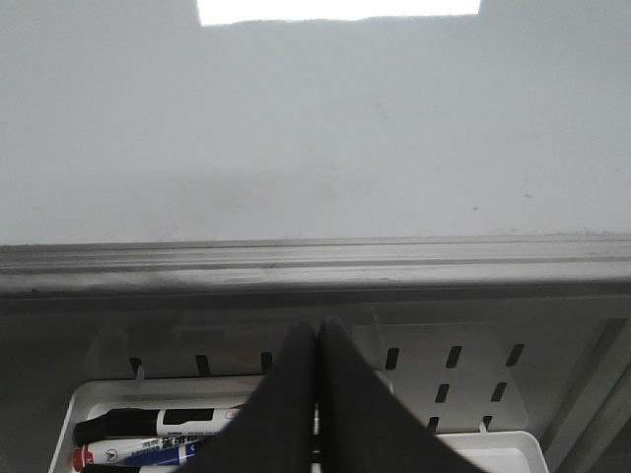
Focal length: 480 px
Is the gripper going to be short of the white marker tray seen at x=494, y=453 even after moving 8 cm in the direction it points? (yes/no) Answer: Yes.
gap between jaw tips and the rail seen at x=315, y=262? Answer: 8.1 cm.
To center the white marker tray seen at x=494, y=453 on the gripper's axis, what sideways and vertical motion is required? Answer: 13.8 cm to the right, 22.8 cm down.
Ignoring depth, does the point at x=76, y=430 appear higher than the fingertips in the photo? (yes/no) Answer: No.
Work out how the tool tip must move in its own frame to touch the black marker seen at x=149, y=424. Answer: 10.1 cm to the left, 14.4 cm down, 13.5 cm forward.
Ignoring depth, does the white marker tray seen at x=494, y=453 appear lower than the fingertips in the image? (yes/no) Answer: Yes.
